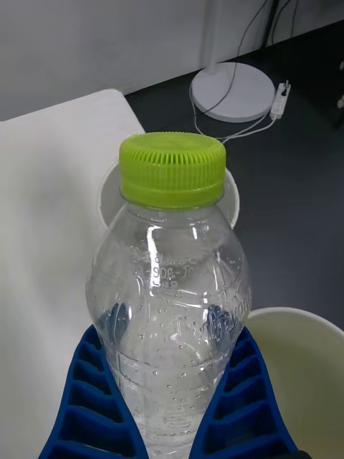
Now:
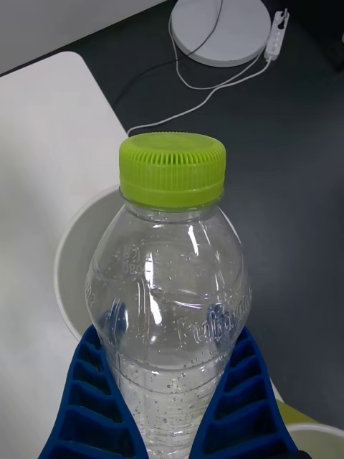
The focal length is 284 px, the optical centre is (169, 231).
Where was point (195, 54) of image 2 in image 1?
[210, 112]
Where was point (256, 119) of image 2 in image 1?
[264, 164]
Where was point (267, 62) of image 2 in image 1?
[273, 120]
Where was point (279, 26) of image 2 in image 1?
[282, 94]
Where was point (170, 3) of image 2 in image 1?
[191, 75]
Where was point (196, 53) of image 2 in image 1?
[211, 111]
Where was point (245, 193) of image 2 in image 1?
[253, 226]
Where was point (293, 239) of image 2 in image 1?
[299, 270]
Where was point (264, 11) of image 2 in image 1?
[269, 82]
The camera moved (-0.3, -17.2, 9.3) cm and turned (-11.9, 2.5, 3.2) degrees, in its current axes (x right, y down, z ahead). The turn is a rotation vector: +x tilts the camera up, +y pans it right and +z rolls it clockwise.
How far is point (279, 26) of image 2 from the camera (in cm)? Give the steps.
In image 1: (282, 94)
Lens distortion: too large to triangulate
Depth by eye ≈ 160.3 cm
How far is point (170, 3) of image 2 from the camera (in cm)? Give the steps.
In image 1: (191, 75)
Lens distortion: too large to triangulate
Depth by eye ≈ 170.9 cm
